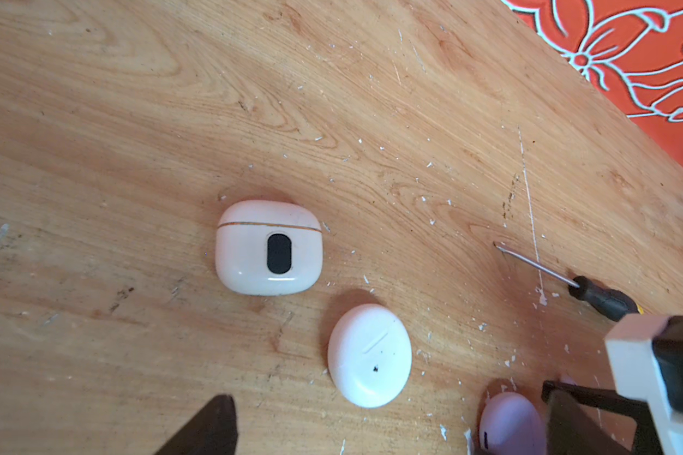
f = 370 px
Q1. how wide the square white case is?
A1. Probably around 53 mm.

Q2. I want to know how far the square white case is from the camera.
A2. Somewhere near 181 mm.

